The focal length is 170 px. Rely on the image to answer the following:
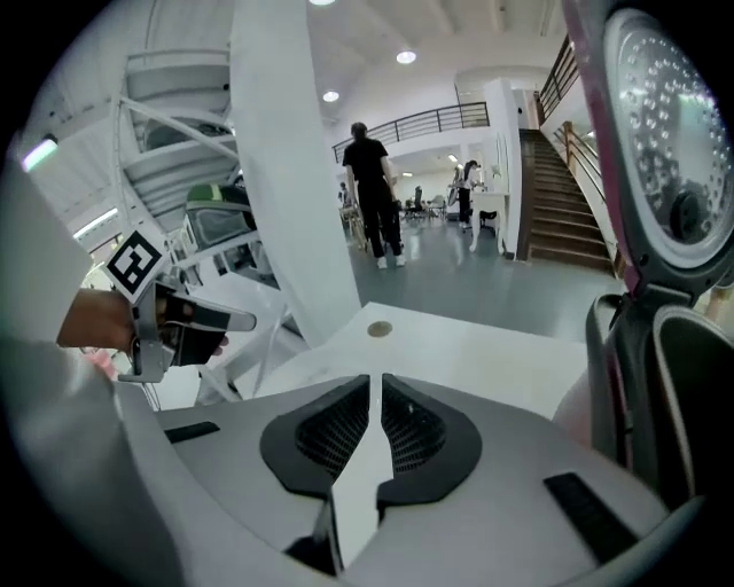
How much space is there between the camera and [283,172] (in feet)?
1.470

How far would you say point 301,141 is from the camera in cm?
44.6

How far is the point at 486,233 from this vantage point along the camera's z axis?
9.056 feet

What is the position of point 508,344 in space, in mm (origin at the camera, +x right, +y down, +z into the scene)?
(263, 105, 284)

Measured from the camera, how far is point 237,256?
3528 millimetres

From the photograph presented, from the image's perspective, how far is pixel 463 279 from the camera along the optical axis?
164.8cm

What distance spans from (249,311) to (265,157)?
0.875 meters

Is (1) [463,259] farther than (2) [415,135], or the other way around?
(2) [415,135]

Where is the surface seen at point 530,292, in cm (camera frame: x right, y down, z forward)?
(139.2, 1.3, 124.2)

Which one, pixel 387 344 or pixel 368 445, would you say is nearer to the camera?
pixel 368 445

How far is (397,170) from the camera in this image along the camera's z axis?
5.134 meters

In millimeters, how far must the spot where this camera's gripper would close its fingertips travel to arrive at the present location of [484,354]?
281

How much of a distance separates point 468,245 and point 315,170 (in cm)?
250.4

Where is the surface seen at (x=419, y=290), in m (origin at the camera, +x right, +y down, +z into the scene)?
(0.427, -0.008, 1.646)

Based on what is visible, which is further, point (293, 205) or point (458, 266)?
point (458, 266)

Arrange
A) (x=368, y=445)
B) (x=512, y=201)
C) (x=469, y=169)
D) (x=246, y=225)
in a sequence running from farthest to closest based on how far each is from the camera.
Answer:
(x=469, y=169)
(x=512, y=201)
(x=246, y=225)
(x=368, y=445)

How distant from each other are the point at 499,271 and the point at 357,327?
73.81 inches

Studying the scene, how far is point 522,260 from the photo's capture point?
1.638m

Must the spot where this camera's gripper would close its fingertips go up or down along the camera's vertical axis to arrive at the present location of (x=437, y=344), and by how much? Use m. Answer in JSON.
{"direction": "down", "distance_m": 0.054}

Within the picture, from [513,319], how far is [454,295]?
53.0cm

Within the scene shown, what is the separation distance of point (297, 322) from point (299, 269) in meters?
0.301

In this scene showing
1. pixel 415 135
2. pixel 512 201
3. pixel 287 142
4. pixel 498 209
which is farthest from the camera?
pixel 415 135

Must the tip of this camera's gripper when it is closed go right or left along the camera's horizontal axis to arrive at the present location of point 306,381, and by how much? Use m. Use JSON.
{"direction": "left", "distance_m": 0.125}

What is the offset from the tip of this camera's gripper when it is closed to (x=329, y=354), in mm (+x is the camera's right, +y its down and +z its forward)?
(-91, 83, 244)

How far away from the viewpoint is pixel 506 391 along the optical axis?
211 mm

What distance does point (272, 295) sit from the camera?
41.50 inches

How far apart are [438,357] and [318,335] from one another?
0.535 metres
